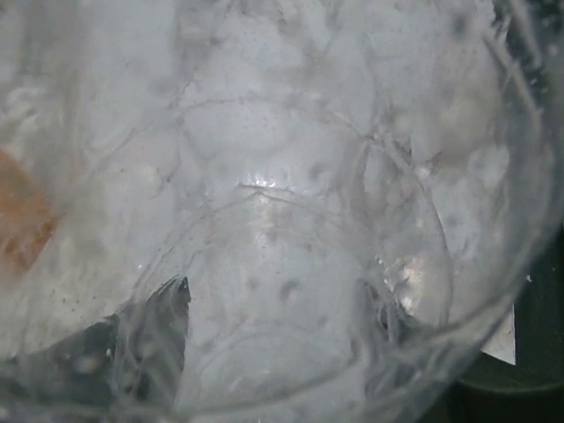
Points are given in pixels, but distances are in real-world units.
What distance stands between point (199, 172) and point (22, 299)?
11.3cm

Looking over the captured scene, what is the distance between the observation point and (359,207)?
24.5 cm

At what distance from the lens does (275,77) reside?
28.9 cm

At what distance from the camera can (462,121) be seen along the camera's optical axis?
0.273 meters

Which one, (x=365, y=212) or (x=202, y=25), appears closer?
(x=365, y=212)

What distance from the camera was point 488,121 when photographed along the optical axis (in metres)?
0.272

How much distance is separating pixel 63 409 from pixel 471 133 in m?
0.262

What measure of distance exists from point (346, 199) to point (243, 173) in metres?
0.060

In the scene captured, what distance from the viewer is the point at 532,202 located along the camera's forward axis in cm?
24.7

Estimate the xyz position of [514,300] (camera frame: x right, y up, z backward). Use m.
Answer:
(0.120, -0.046, -0.223)

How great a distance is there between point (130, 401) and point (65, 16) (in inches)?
11.99

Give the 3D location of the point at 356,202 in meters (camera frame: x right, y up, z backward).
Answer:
(0.041, 0.005, -0.246)

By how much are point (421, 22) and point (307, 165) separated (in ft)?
0.453

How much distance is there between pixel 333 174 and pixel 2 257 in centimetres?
17.5

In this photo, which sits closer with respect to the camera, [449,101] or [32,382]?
[32,382]

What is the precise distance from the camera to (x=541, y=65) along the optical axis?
0.282 metres

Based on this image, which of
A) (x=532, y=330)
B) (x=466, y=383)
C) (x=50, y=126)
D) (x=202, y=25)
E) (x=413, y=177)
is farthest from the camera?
(x=202, y=25)

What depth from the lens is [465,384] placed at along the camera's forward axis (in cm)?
6.2

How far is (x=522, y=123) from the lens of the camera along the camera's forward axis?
0.270 metres

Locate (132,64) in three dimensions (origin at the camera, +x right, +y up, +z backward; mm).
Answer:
(-97, 95, -295)

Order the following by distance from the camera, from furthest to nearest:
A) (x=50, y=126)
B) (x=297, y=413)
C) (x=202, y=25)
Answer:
1. (x=202, y=25)
2. (x=50, y=126)
3. (x=297, y=413)

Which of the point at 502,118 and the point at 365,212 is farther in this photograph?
the point at 502,118

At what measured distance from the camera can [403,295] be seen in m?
0.220
